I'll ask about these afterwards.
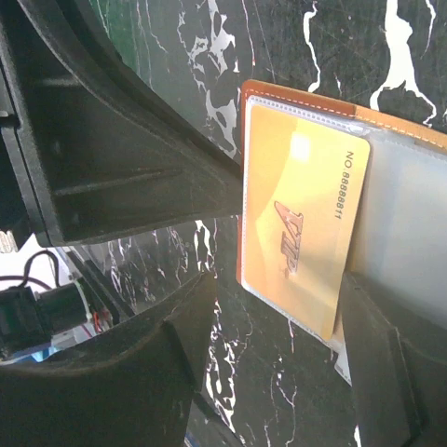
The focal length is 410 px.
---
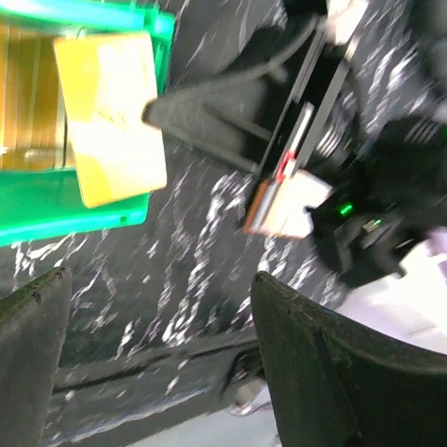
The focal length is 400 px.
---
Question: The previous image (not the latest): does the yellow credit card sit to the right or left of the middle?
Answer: right

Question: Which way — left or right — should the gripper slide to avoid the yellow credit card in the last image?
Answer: right

